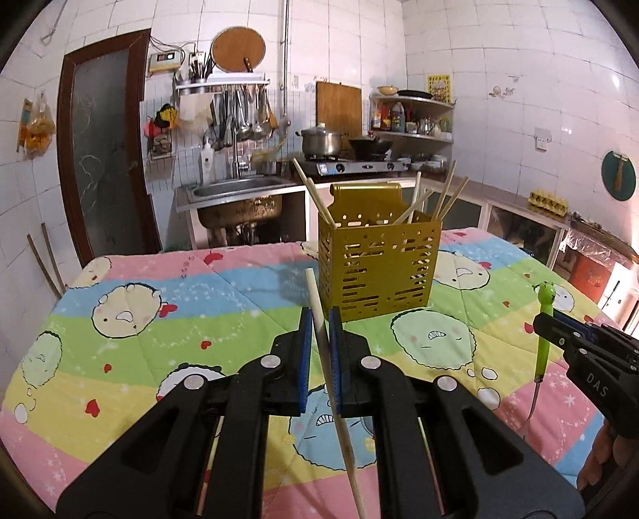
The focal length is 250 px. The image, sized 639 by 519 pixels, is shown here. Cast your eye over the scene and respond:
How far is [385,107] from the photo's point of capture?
1837 millimetres

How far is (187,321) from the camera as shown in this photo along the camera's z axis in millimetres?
299

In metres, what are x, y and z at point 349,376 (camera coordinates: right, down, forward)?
(0.009, 0.037, 0.069)

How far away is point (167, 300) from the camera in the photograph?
0.34m

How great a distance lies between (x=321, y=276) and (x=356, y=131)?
1854 millimetres

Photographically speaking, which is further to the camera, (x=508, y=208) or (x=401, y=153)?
(x=401, y=153)

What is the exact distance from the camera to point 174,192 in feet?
4.35

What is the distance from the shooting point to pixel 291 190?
1.13m

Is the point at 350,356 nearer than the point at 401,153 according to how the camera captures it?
Yes

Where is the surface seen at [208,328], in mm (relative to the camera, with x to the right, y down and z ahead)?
(-146, 99, 292)

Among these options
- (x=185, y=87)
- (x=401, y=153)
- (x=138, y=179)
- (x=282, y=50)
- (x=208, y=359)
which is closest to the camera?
(x=208, y=359)

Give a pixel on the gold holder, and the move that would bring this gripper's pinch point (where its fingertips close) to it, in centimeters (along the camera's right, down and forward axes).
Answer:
(380, 272), offset (7.5, -1.3, 16.9)

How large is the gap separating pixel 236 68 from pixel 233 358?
1660 millimetres

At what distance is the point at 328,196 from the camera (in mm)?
1319

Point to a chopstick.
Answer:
(316, 315)

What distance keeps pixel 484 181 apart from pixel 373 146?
3.415 feet

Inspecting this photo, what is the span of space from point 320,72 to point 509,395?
2.04 m

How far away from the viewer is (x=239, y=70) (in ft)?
3.94

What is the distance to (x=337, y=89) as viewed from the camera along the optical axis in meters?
1.62
